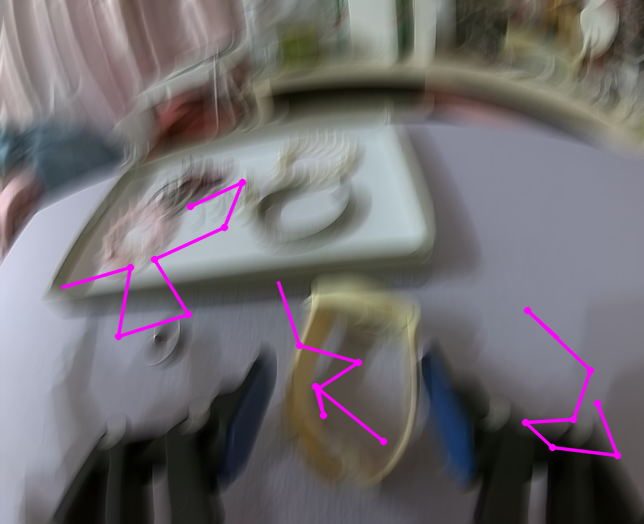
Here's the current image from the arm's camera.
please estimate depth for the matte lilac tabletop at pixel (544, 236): Looks like 0.163 meters.
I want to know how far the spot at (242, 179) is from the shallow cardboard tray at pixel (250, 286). 0.129 meters or so.
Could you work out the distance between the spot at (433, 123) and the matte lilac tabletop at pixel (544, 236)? It's about 0.182 meters.
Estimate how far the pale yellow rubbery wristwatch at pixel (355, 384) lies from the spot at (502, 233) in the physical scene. Somewhere around 0.134 meters.
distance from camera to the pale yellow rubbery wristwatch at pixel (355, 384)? Maybe 0.129 meters.
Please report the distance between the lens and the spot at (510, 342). Approximately 0.125 meters.
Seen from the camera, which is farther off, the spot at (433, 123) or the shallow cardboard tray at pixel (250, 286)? That would be the spot at (433, 123).
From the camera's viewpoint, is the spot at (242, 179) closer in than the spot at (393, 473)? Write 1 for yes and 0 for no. 0
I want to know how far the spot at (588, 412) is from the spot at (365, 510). Estimated: 0.116 meters.
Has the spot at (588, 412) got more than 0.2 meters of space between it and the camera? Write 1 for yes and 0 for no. 0
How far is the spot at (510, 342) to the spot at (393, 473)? It comes to 0.085 meters.
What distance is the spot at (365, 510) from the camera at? Maybe 0.090 meters.
